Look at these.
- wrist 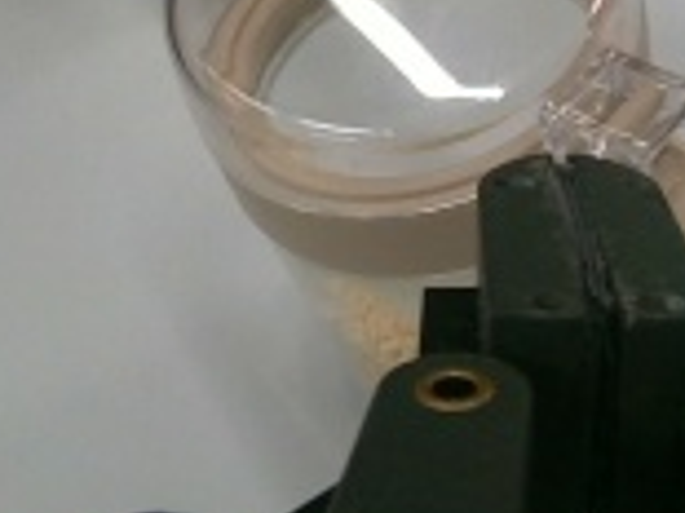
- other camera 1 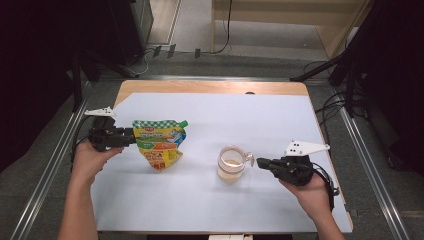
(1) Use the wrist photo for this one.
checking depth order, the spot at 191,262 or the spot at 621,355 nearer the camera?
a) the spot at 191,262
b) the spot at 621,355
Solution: b
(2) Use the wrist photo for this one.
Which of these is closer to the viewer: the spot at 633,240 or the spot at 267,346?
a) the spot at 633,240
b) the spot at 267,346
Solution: a
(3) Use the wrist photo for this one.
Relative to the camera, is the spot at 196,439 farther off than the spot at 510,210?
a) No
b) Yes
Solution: b
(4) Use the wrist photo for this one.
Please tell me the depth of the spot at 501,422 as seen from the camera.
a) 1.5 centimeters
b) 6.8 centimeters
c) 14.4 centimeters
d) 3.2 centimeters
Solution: b
